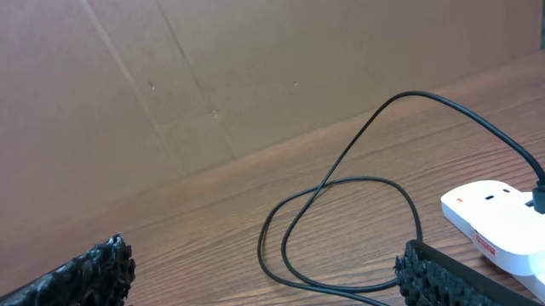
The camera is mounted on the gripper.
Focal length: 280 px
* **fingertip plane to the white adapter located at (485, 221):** 4.3 in.
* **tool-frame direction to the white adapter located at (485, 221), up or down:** Down.
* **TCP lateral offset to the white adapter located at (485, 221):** 6.9 in right.
